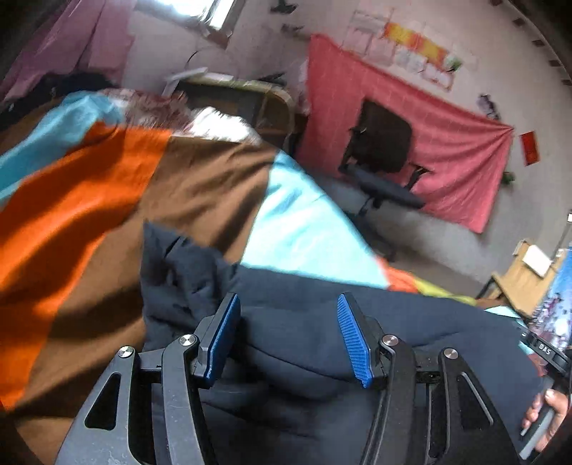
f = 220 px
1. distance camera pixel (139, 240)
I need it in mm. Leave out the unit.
185
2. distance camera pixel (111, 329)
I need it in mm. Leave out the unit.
124
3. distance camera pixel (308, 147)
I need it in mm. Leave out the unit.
1494
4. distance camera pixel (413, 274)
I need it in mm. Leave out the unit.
1412
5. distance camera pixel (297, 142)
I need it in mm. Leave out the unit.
1473
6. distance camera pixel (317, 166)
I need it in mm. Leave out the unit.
1549
